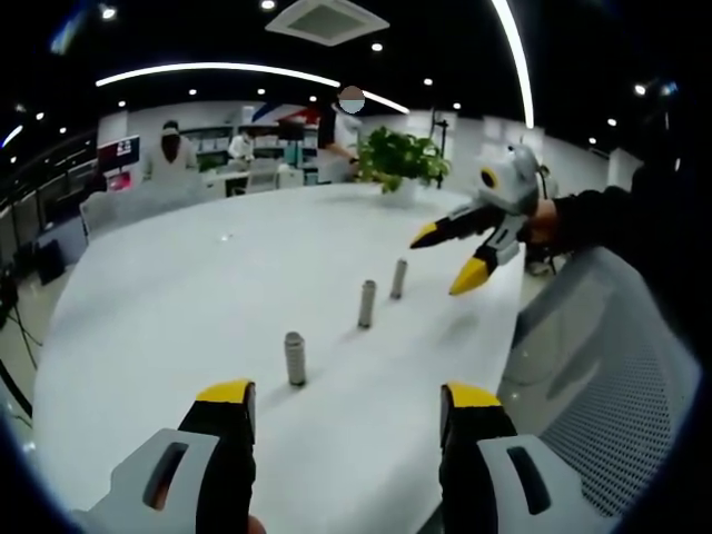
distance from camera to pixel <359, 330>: 10.5 inches
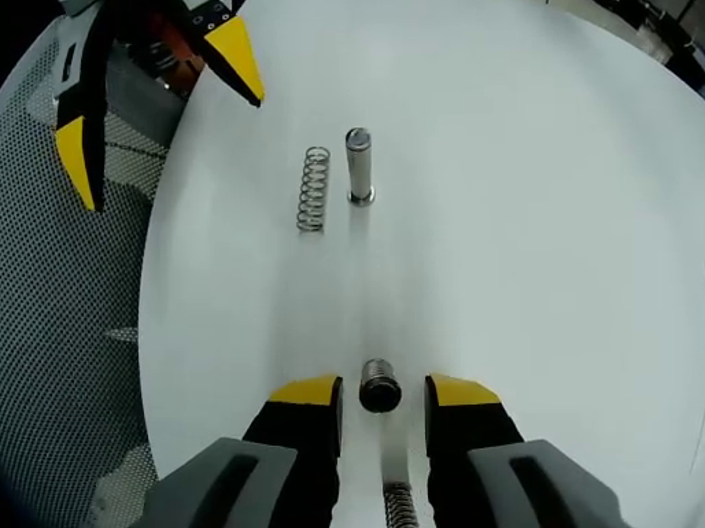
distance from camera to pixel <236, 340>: 6.3 inches
